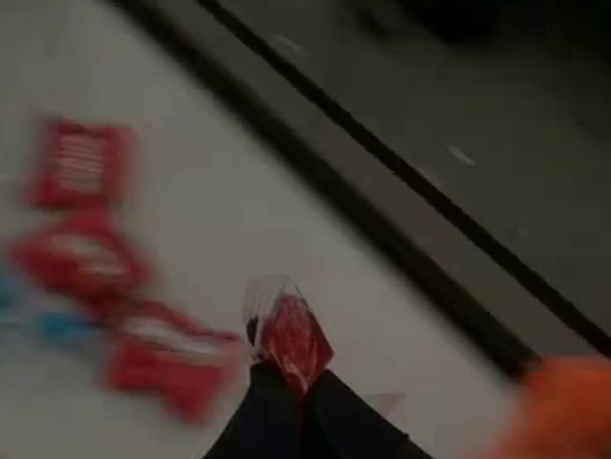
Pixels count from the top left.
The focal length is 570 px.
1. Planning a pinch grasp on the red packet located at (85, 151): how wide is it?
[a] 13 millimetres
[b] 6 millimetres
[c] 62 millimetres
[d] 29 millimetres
[c] 62 millimetres
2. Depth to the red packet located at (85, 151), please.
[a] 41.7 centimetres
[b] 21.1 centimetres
[a] 41.7 centimetres
